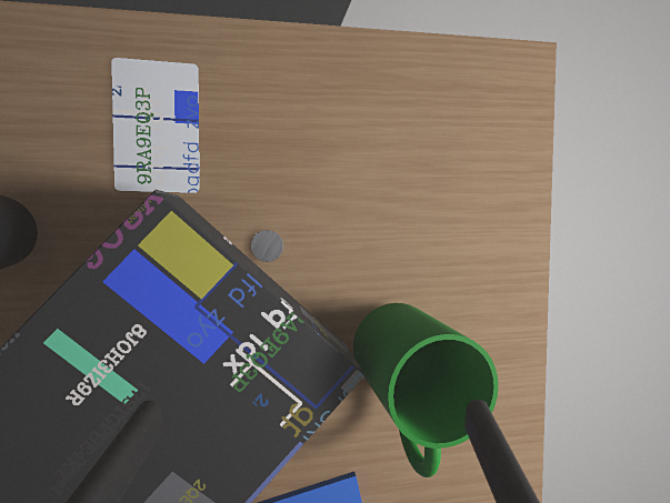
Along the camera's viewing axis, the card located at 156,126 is 29.1 cm out.
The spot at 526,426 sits 35.9 cm from the camera.
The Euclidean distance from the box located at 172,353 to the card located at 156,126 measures 15.3 cm.
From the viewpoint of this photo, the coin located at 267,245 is 30.9 cm away.
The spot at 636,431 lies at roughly 124.1 cm from the camera.
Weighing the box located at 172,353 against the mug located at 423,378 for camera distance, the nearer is the box.
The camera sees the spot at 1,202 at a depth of 25.3 cm.
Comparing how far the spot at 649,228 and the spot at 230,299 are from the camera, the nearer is the spot at 230,299.
